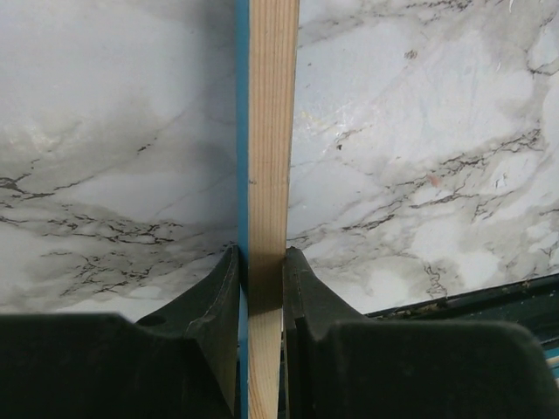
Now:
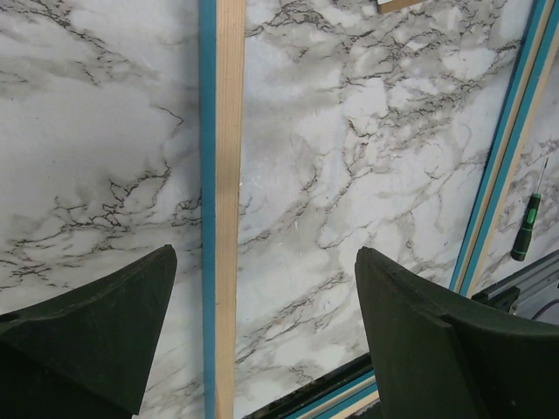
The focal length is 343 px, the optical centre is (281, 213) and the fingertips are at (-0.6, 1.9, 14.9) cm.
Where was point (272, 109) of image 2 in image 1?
out of view
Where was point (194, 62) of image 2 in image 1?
out of view
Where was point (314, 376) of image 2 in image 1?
[450, 291]
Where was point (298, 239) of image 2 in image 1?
[504, 35]
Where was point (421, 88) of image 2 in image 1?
out of view
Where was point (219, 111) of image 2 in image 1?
out of view
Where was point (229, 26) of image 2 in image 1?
out of view
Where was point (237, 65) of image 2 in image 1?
out of view
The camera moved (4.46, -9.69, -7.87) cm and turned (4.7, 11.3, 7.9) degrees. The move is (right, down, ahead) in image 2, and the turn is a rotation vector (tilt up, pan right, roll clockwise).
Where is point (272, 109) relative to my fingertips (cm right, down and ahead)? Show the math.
Match in image 1: out of view, so can't triangulate
Depth by eye ≈ 20.4 cm
Right of the camera = (x - centre x) × depth / focal length = (272 - 281) × 20.4 / 343 = -0.5 cm
Down from the camera = (y - centre y) × depth / focal length = (109 - 213) × 20.4 / 343 = -6.2 cm
Offset = (right, down, depth) - fingertips = (-0.5, -6.2, 20.4) - (-0.6, 1.9, 14.9) = (0.1, -8.1, 5.5) cm
Is that point where the fingertips would close? no
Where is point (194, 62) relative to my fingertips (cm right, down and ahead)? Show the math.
Match in image 1: out of view, so can't triangulate
Depth by eye ≈ 17.1 cm
Right of the camera = (x - centre x) × depth / focal length = (194 - 281) × 17.1 / 343 = -4.3 cm
Down from the camera = (y - centre y) × depth / focal length = (62 - 213) × 17.1 / 343 = -7.5 cm
Offset = (right, down, depth) - fingertips = (-4.3, -7.5, 17.1) - (-0.6, 1.9, 14.9) = (-3.7, -9.4, 2.2) cm
Is that point where the fingertips would close? no
